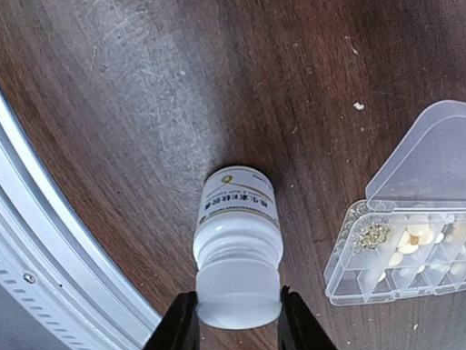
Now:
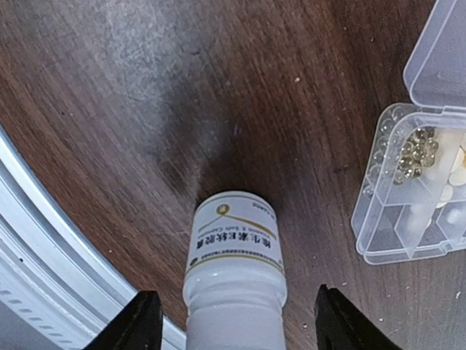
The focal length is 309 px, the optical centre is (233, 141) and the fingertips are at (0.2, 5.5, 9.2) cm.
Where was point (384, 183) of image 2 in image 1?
[347, 252]
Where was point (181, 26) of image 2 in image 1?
[214, 148]
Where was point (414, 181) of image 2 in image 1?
[371, 250]
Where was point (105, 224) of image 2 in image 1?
[141, 266]
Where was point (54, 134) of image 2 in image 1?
[109, 204]
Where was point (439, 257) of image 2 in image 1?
[390, 302]
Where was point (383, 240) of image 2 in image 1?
[346, 288]
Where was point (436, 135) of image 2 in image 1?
[388, 223]
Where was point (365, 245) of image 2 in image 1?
[331, 291]
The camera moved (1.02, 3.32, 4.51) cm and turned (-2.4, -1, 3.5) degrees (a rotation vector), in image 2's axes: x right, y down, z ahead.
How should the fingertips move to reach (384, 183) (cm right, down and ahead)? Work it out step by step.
In image 1: (347, 252)
Lens distortion: too large to triangulate
Depth ≈ 10.0 cm
Right of the camera ≈ 5.4 cm
Down from the camera ≈ 1.5 cm
From the fingertips = (right, down, depth) - fingertips = (5.4, 1.5, 10.0) - (0.2, 5.5, 9.2) = (5.2, -4.0, 0.8) cm
Between the fingers? no
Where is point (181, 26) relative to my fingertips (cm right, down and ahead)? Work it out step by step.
In image 1: (214, 148)
Lens distortion: small
Without the rotation = (214, 148) rotated by (2.4, 1, -3.5) degrees = (219, 136)
Parallax in y = 136 - 26 = 110 px
Pixels from centre = 136 - 141 = -5 px
Depth = (focal length * move down - pixels from centre * move ahead) / parallax = (309 * 3.32 - (-5) * 4.51) / 110 = (1025.88 - (-22.55)) / 110 = 1048.43 / 110 = 9.5 cm
Right of the camera ≈ -1.7 cm
Down from the camera ≈ -3.8 cm
From the fingertips = (right, down, depth) - fingertips = (-1.7, -3.8, 9.5) - (0.2, 5.5, 9.2) = (-1.9, -9.3, 0.3) cm
Between the fingers? no
